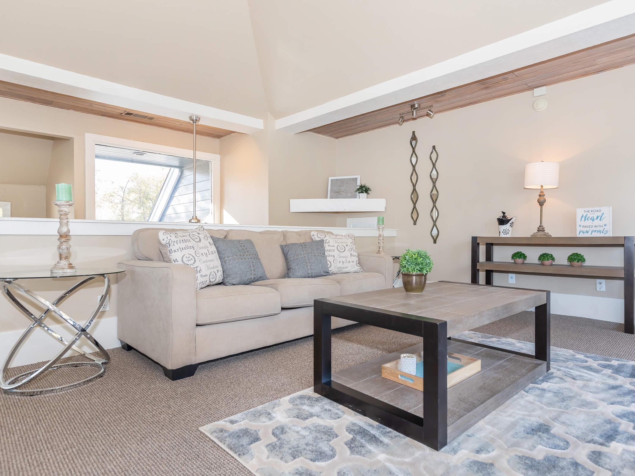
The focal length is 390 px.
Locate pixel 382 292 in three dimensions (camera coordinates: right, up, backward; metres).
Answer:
(0.36, -0.30, -2.10)

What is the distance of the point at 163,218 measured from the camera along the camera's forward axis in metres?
5.88

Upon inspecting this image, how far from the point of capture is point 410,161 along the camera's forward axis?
16.4 feet

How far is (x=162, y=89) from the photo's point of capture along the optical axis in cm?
392

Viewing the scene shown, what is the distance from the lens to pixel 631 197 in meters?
3.33

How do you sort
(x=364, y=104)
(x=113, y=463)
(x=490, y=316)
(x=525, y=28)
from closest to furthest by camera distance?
1. (x=113, y=463)
2. (x=490, y=316)
3. (x=525, y=28)
4. (x=364, y=104)

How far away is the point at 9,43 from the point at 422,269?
11.5 feet

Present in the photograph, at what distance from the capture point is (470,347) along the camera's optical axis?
7.64 feet

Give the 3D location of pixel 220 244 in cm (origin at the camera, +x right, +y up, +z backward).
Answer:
(-68, -5, -277)

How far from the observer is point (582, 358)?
234 cm

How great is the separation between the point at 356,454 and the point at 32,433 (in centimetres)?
128

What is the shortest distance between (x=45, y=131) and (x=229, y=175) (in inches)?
85.0

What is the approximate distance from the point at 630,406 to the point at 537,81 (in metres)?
3.16

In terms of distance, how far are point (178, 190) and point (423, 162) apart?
3.58 m

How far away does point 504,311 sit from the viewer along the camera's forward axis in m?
1.73

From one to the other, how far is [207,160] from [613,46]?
15.7 feet

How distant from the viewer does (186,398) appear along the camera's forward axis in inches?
73.8

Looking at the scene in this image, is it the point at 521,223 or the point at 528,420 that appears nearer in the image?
the point at 528,420

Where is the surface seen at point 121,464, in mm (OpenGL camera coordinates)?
(-661, -768, -1327)

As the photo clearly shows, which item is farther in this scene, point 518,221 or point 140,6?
point 518,221

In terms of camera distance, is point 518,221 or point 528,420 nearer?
point 528,420

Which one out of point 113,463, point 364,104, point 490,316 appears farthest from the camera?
point 364,104

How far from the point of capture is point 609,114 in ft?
11.3
